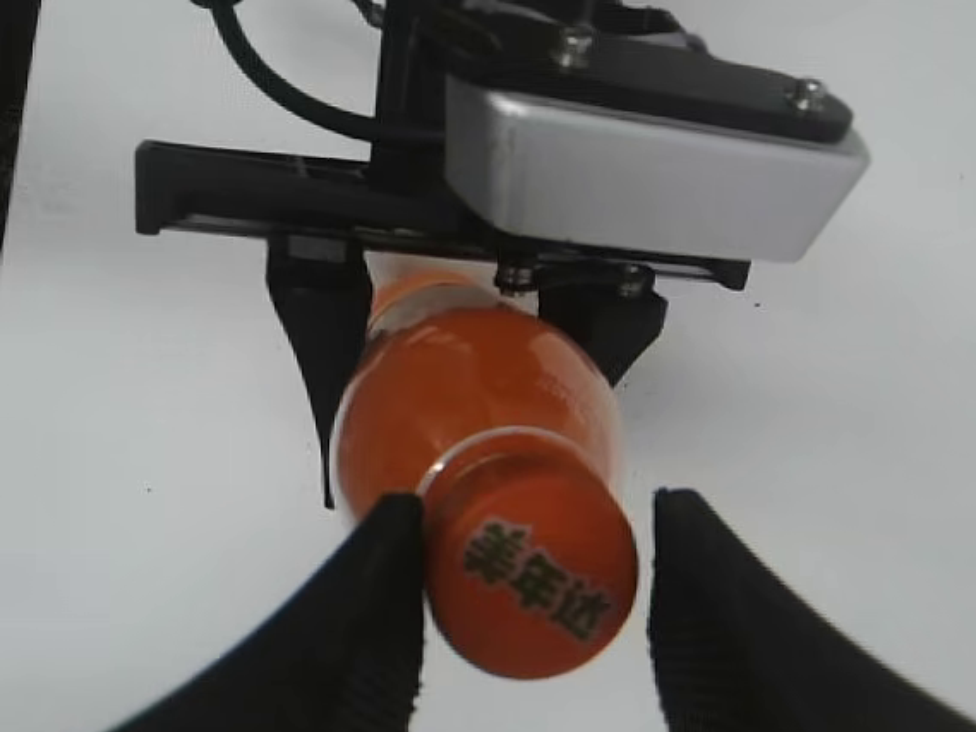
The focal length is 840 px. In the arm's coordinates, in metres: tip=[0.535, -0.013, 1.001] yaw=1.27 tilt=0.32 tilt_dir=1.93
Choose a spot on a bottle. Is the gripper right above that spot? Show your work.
Bottle: at (474, 410)
Where the gripper would land: (544, 556)
Gap right in the picture ≈ -0.005 m
Gap up in the picture ≈ 0.015 m
Picture right, in the arm's axes = (cos(yaw), sin(yaw)) = (cos(1.27), sin(1.27)) = (0.296, 0.955)
Picture up, in the arm's axes = (-sin(yaw), cos(yaw)) = (-0.955, 0.296)
Move = gap right × picture right + gap up × picture up = -0.005 × (0.296, 0.955) + 0.015 × (-0.955, 0.296) = (-0.016, 0.000) m
New position = tip + move = (0.535, -0.013) + (-0.016, 0.000) = (0.519, -0.013) m
Length of the move = √((-0.016)² + 0.000²) = 0.016 m
Lined up (within 0.02 m)? 0.016 < 0.02, so yes
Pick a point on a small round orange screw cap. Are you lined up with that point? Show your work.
Small round orange screw cap: at (532, 552)
Where the gripper would land: (544, 556)
Gap right in the picture ≈ -0.004 m
Gap up in the picture ≈ 0.007 m
Picture right, in the arm's axes = (cos(yaw), sin(yaw)) = (cos(1.27), sin(1.27)) = (0.296, 0.955)
Picture up, in the arm's axes = (-sin(yaw), cos(yaw)) = (-0.955, 0.296)
Move = gap right × picture right + gap up × picture up = -0.004 × (0.296, 0.955) + 0.007 × (-0.955, 0.296) = (-0.008, -0.002) m
New position = tip + move = (0.535, -0.013) + (-0.008, -0.002) = (0.527, -0.015) m
Length of the move = √((-0.008)² + (-0.002)²) = 0.008 m
Lined up (within 0.02 m)? 0.008 < 0.02, so yes
